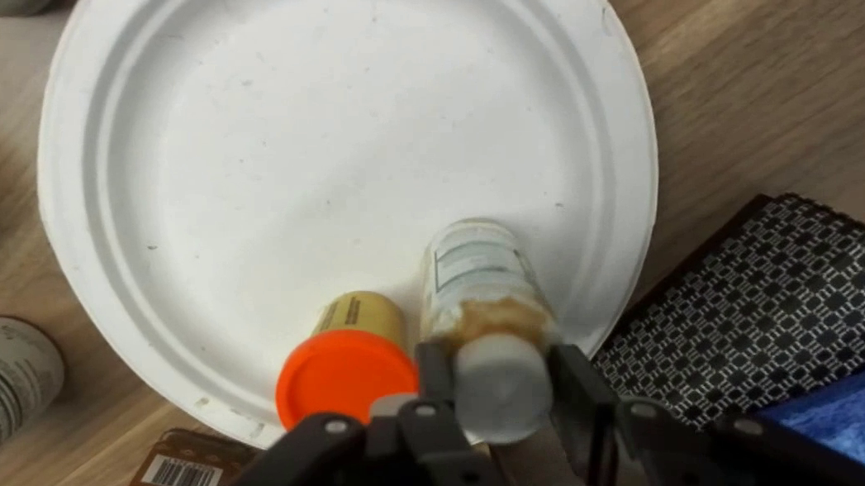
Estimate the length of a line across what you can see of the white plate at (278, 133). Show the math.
True span ≈ 22.0 cm
Opposite edges: (45, 223), (652, 223)
Apparent span = 652 − 45 = 607 px
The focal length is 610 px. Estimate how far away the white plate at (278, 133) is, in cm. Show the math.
Distance from the camera = focal length × true span / apparent span = 610 × 22.0 / 607 = 22.1 cm
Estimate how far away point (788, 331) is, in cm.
18.1
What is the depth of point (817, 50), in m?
0.205
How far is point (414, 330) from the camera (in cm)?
25.3
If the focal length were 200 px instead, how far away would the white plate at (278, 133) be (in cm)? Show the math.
Distance from the camera = focal length × true span / apparent span = 200 × 22.0 / 607 = 7.2 cm
